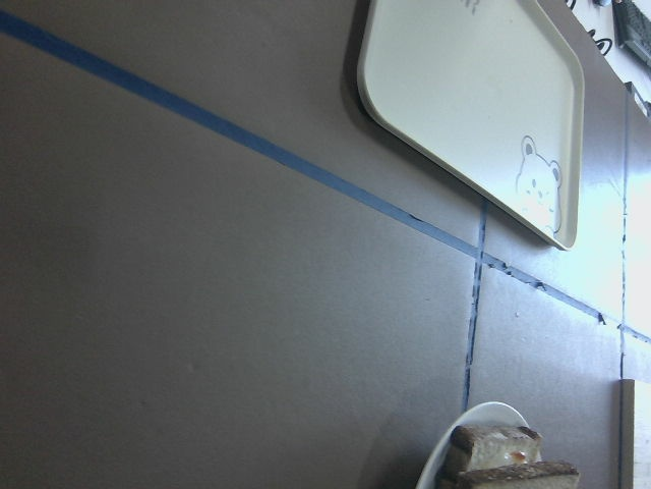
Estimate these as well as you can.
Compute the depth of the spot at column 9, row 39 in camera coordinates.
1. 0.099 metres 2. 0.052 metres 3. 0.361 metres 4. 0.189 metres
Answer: 4
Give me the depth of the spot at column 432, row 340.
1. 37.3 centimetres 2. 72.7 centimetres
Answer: 1
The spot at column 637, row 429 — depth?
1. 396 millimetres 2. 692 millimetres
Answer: 2
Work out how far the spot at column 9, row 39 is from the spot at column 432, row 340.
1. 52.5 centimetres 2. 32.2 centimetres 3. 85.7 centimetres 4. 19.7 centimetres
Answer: 2
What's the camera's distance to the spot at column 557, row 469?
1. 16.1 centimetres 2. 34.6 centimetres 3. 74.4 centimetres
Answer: 2
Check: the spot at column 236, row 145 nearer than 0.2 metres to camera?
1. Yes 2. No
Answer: 2
